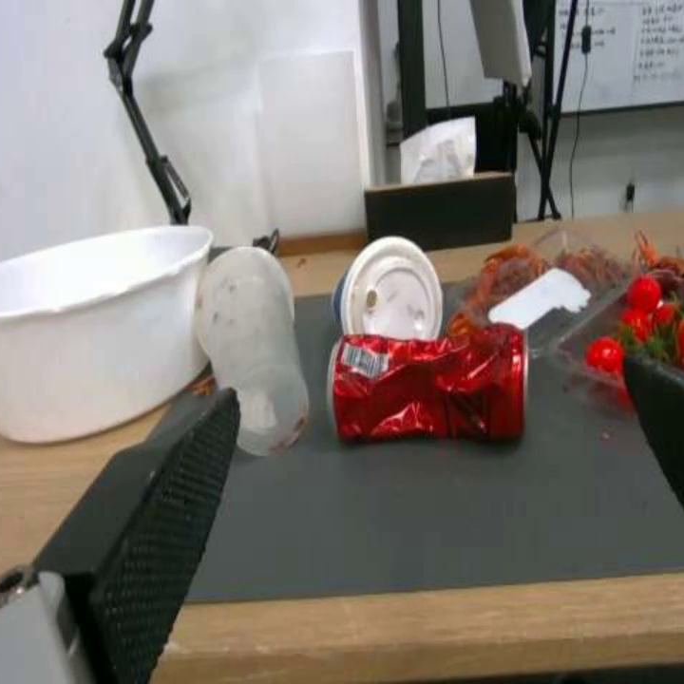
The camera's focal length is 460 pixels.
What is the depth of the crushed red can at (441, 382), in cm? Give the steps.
Actual size ≈ 13.0 cm
Edges: (328, 383), (526, 382)
Size in pixels = √((526 − 328)² + (383 − 382)²) = 198 px
Depth = focal length × actual size ÷ size in pixels = 460 × 13.0 ÷ 198 = 30.2 cm
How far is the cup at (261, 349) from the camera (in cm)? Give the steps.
Actual size ≈ 7.0 cm
Edges: (209, 357), (297, 344)
Size in pixels = √((297 − 209)² + (357 − 344)²) = 89 px
Depth = focal length × actual size ÷ size in pixels = 460 × 7.0 ÷ 89 = 36.2 cm
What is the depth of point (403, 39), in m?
0.864
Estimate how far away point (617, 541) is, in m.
0.244
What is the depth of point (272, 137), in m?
0.748
